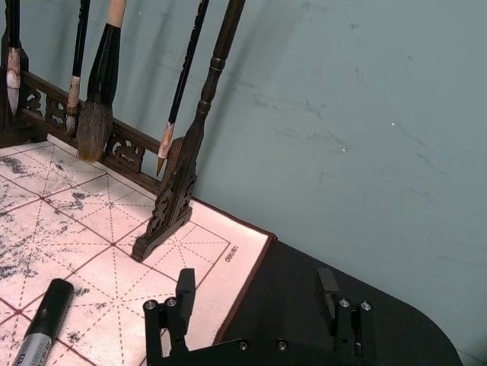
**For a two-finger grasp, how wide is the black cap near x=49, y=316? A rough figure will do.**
2 cm

